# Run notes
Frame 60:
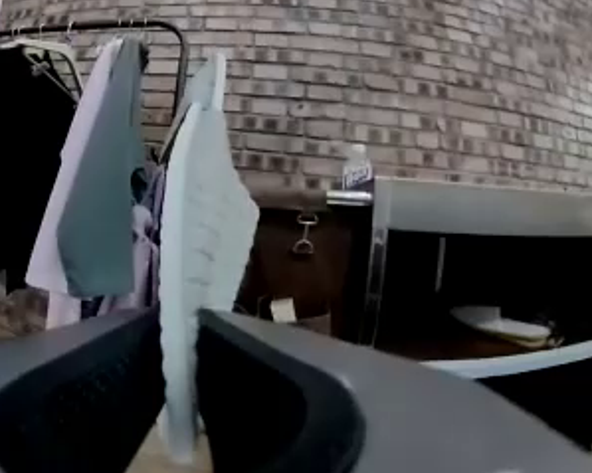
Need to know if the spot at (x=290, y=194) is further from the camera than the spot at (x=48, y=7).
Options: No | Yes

No

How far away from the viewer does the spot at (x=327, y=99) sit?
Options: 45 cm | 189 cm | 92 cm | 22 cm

92 cm

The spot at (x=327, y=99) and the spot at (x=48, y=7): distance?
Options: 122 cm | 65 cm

122 cm

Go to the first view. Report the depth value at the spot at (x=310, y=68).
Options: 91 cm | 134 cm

91 cm

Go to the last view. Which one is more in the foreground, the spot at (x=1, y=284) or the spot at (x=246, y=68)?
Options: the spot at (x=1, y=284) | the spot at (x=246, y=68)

the spot at (x=1, y=284)

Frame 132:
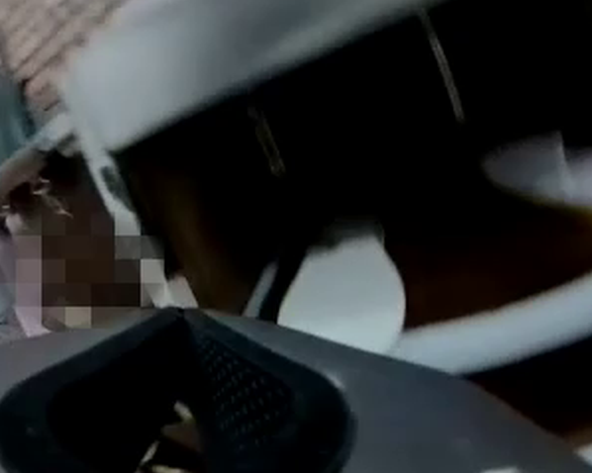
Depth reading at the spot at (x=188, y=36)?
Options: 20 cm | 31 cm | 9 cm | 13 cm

13 cm

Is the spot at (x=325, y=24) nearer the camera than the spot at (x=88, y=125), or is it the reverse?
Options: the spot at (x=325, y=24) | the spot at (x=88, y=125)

the spot at (x=325, y=24)

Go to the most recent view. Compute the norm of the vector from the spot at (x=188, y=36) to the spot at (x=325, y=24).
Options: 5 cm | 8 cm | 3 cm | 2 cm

8 cm

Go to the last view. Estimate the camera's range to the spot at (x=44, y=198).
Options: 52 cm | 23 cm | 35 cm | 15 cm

23 cm

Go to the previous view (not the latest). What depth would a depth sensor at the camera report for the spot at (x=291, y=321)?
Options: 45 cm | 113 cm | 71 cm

45 cm

